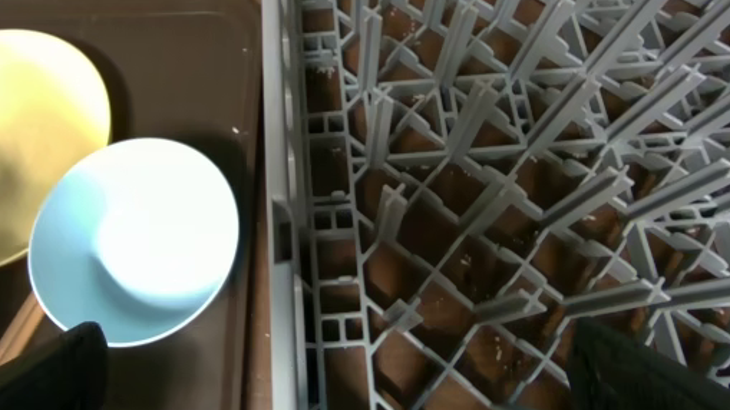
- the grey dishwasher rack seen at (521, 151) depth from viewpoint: 31.4 cm
